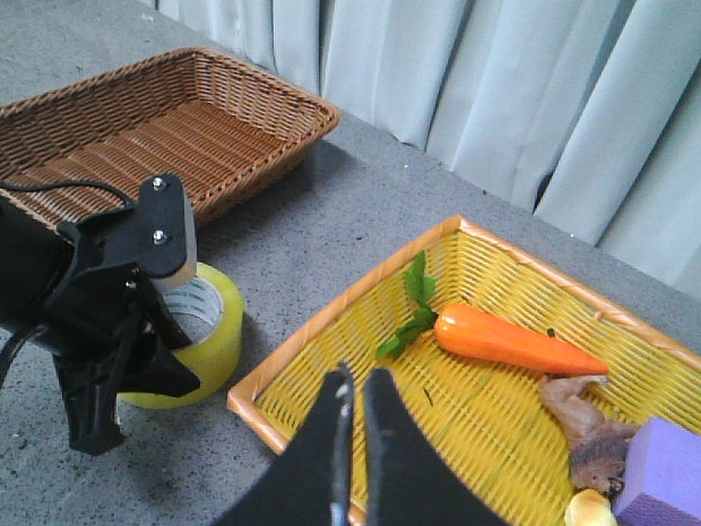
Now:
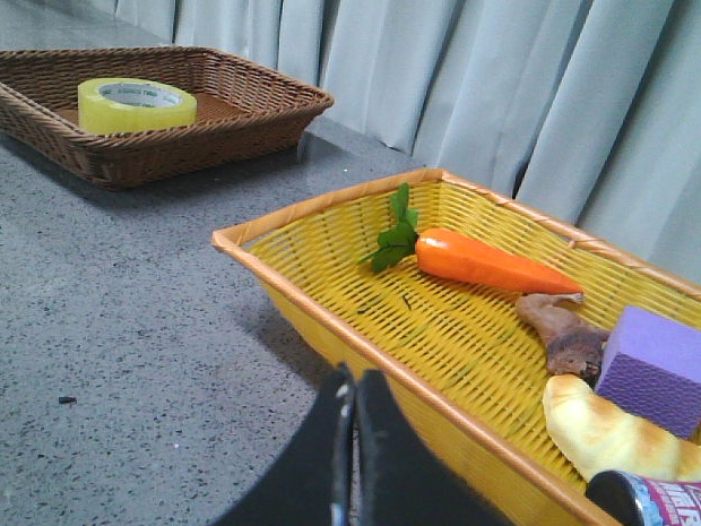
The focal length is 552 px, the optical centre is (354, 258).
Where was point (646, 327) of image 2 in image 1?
[671, 449]
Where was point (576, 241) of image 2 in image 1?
[602, 313]
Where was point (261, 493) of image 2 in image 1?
on the gripper
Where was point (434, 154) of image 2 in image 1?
[450, 151]
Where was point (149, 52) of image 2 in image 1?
[134, 71]
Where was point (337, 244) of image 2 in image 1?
[355, 342]
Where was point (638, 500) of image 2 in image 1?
out of view
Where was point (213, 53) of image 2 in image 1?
[202, 54]
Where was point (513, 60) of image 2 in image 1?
[537, 72]
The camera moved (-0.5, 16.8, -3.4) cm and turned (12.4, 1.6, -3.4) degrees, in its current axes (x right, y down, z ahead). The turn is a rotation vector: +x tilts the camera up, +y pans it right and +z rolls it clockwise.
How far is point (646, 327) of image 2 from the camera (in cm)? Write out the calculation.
Same point in image 1: (671, 449)
Lens distortion: small
Corrected for the turn = (671, 449) rotated by (-12.4, -1.6, 3.4) degrees = (668, 612)
Parallax in y = 612 - 327 = 285 px
Pixels from centre = 612 - 258 = 354 px
Depth = (focal length * move down - pixels from centre * move ahead) / parallax = (552 * 16.8 - 354 * (-3.4)) / 285 = (9273.6 - (-1203.6)) / 285 = 10477.2 / 285 = 36.8 cm
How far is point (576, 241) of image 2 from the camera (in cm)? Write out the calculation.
Same point in image 1: (602, 313)
Lens distortion: small
Corrected for the turn = (602, 313) rotated by (-12.4, -1.6, 3.4) degrees = (588, 452)
Parallax in y = 452 - 241 = 211 px
Pixels from centre = 452 - 258 = 194 px
Depth = (focal length * move down - pixels from centre * move ahead) / parallax = (552 * 16.8 - 194 * (-3.4)) / 211 = (9273.6 - (-659.6)) / 211 = 9933.2 / 211 = 47.1 cm
